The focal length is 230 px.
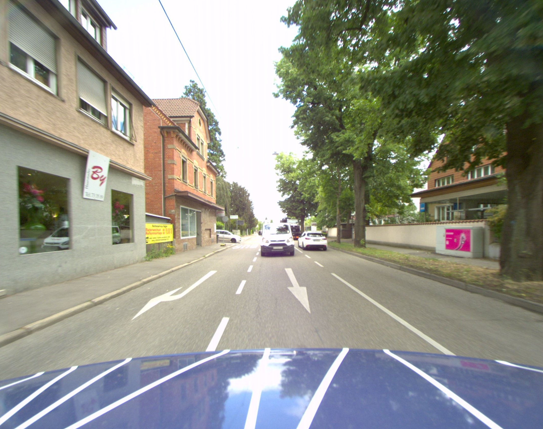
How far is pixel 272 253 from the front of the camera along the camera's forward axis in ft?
41.9

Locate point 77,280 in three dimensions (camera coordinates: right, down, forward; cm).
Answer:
(-588, 198, 673)

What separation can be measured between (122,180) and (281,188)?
37.4 m

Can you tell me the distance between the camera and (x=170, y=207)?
46.4 feet

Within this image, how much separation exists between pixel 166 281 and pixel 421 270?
9.07m

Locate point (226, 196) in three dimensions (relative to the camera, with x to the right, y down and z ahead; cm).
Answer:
(-708, -274, 3582)

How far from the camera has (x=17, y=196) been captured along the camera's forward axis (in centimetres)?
570

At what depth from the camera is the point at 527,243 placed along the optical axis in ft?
17.6

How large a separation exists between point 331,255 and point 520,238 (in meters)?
9.95

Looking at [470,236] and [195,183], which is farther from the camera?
[195,183]

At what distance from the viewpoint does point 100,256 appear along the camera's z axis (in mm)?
7768

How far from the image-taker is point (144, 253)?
1056 cm

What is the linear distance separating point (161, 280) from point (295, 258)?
7390mm

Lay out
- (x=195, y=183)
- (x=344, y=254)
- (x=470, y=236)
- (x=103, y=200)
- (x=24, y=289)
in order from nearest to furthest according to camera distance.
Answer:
(x=24, y=289)
(x=103, y=200)
(x=470, y=236)
(x=344, y=254)
(x=195, y=183)

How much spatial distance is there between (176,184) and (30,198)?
9036 millimetres

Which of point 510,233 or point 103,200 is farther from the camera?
point 103,200

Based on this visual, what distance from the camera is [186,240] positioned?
620 inches

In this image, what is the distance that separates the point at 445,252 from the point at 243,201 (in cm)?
4520

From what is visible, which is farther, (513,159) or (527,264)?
(513,159)

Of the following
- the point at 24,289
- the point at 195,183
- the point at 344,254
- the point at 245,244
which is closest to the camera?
the point at 24,289

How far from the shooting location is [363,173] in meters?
16.1

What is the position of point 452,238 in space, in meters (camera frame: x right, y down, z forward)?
(9.45, 1.26, 12.23)

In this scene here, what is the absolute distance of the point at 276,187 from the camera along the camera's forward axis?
46.6m
